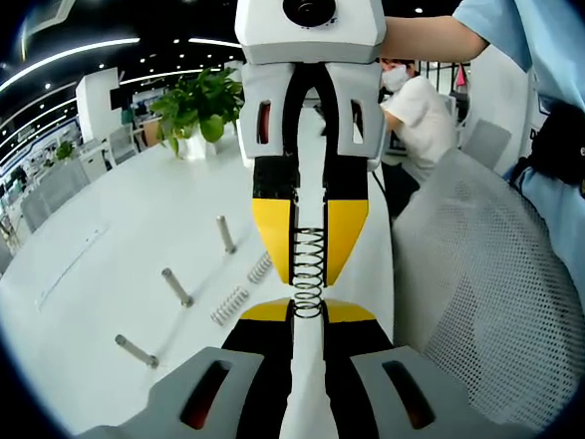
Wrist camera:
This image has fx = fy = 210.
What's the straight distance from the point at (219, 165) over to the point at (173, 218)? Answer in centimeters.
~26.6 cm
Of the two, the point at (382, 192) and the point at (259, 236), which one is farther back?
the point at (382, 192)
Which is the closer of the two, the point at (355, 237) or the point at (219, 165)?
the point at (355, 237)
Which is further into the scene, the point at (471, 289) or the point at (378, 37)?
the point at (471, 289)
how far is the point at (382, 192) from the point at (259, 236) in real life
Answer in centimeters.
~26.2 cm
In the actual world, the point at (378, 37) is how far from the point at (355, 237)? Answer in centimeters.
~10.6 cm
